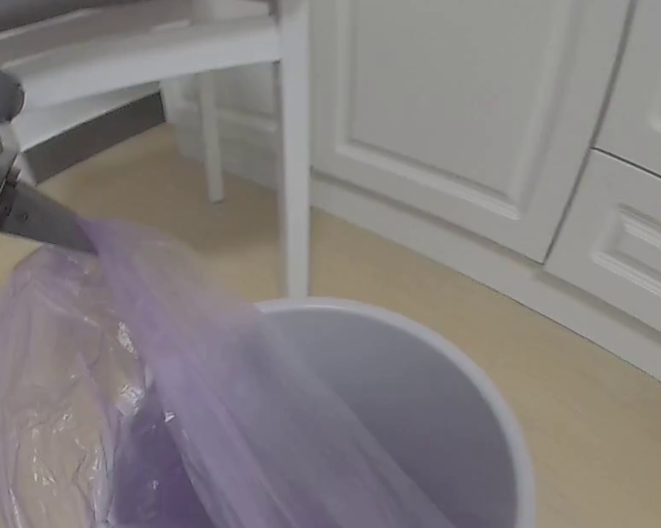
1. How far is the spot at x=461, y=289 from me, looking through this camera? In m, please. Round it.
The depth is 0.68 meters.
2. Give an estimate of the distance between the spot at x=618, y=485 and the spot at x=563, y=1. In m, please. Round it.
About 0.53 meters, straight-line.
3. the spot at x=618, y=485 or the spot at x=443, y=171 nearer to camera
The spot at x=618, y=485 is nearer the lens.
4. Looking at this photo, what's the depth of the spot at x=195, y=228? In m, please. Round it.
It's 0.78 meters away.
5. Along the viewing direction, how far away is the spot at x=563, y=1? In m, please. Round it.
About 0.43 meters from the camera.
